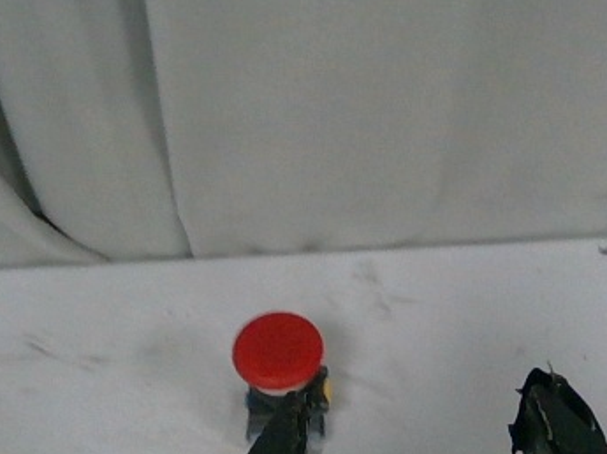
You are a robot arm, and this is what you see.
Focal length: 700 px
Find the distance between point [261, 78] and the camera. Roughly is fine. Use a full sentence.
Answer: The image puts point [261, 78] at a depth of 0.31m.
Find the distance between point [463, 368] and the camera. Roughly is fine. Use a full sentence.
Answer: The image puts point [463, 368] at a depth of 0.38m.
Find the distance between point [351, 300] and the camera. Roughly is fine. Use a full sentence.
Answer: The image puts point [351, 300] at a depth of 0.41m.
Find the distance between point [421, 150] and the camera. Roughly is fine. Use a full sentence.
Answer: The image puts point [421, 150] at a depth of 0.35m.
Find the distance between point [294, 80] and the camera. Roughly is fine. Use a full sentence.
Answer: The image puts point [294, 80] at a depth of 0.31m.
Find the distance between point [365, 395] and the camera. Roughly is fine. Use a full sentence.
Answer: The image puts point [365, 395] at a depth of 0.37m.
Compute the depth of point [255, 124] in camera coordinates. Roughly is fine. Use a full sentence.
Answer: In camera coordinates, point [255, 124] has a depth of 0.33m.
